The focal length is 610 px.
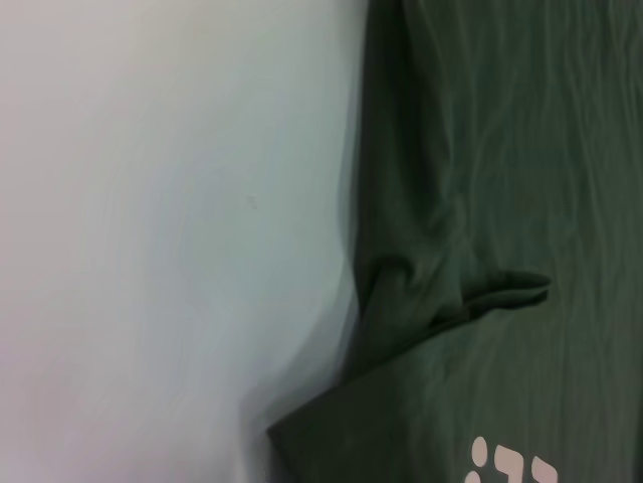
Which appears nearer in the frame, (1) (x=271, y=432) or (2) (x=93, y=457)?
(2) (x=93, y=457)

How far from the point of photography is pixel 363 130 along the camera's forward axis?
24.9 centimetres

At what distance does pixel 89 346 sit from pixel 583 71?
38.1 centimetres

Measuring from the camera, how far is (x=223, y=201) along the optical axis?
19.5 centimetres

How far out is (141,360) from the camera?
17.0 cm

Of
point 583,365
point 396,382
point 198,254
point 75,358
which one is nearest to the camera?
point 75,358

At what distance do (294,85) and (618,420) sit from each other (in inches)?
13.29

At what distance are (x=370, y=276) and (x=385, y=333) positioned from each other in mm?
23

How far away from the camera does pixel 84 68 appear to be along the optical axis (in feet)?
0.543

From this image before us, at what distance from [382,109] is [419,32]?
3.3cm

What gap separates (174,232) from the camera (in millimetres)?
181

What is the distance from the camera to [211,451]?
18.5cm

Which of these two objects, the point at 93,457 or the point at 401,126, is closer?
the point at 93,457

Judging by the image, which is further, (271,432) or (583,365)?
(583,365)

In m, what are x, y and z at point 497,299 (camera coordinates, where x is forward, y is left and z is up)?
(0.301, -0.089, -0.027)

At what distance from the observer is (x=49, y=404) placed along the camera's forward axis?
0.499 ft

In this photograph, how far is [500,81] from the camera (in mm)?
333

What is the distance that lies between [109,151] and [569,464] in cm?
31.6

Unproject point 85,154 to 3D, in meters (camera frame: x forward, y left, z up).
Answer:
(0.164, 0.061, 0.024)

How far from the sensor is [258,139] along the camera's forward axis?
20.8 centimetres

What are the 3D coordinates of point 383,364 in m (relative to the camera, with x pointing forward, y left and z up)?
(0.227, -0.025, -0.044)

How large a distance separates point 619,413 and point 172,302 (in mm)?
359

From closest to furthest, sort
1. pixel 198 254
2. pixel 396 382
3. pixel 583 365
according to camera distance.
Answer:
1. pixel 198 254
2. pixel 396 382
3. pixel 583 365
